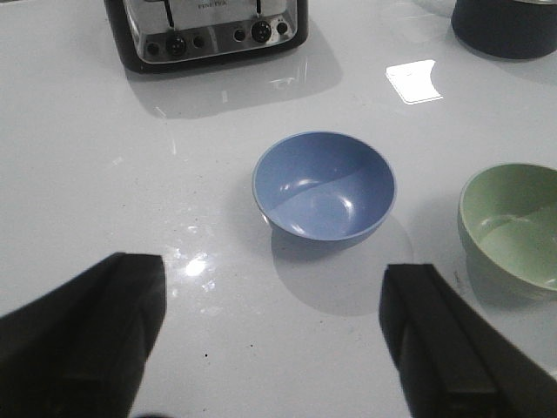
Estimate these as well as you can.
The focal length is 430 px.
(1) Which is the far one, pixel (112,313) or pixel (363,344)?
Solution: pixel (363,344)
